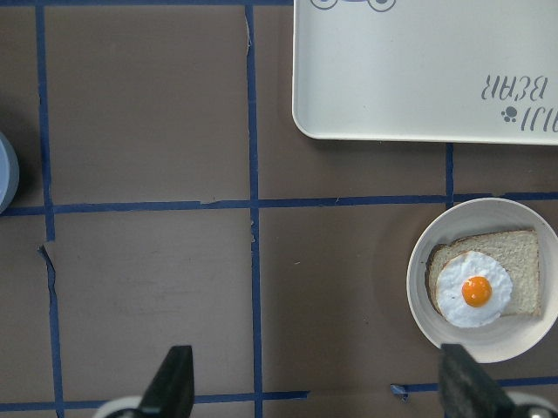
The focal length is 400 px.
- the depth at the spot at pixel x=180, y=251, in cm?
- 48.2 centimetres
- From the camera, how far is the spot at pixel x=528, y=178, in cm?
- 50.1 centimetres
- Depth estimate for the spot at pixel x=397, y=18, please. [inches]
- 18.9 inches
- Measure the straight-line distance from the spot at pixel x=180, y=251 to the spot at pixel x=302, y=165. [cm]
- 17.8 centimetres
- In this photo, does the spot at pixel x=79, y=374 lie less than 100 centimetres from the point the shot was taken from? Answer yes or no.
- yes
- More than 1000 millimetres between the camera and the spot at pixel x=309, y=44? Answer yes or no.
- no
